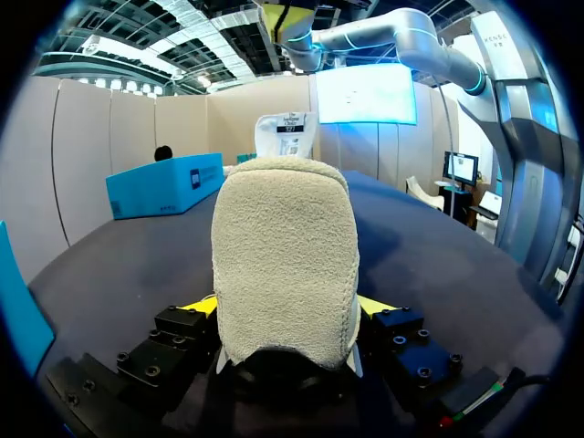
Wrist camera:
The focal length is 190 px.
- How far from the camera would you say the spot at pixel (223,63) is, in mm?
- 3509mm
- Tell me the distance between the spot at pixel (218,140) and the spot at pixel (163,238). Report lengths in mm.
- 2546mm
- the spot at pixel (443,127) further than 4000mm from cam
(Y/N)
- N
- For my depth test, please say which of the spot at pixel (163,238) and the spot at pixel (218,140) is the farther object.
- The spot at pixel (218,140)
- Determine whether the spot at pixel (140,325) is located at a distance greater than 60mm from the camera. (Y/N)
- Y
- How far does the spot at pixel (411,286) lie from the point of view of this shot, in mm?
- 164mm
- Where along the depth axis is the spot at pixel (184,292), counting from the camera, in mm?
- 171mm
